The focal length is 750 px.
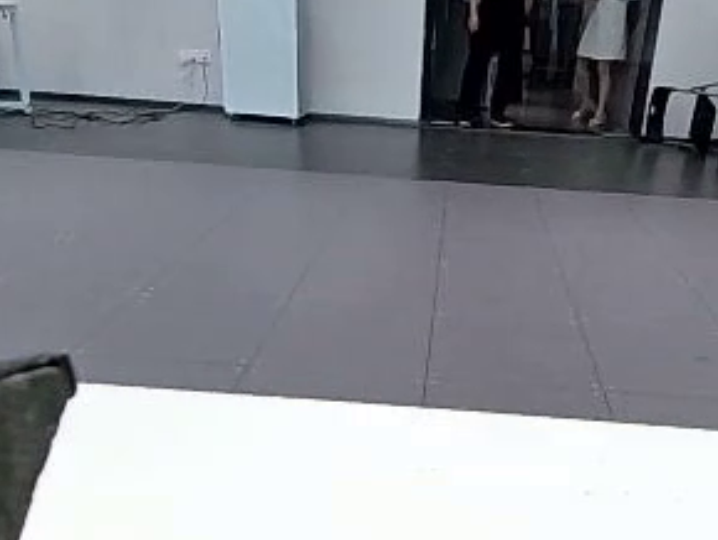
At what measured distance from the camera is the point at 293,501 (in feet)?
1.251

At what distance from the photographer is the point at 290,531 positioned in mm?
359

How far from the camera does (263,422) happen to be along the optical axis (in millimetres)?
463

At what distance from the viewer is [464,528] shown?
0.357 meters

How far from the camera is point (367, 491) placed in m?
0.390

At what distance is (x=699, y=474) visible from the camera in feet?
1.312

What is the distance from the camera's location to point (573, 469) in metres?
0.405

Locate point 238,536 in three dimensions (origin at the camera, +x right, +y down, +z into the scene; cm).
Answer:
(-5.6, 12.6, 35.6)

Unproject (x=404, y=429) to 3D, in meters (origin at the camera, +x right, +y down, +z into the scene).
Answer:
(0.027, 0.097, 0.452)

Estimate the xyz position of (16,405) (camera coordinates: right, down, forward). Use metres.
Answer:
(-0.038, 0.016, 0.091)

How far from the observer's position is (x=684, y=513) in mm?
364

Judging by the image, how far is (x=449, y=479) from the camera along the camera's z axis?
1.308 feet

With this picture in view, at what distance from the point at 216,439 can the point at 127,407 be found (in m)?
0.071
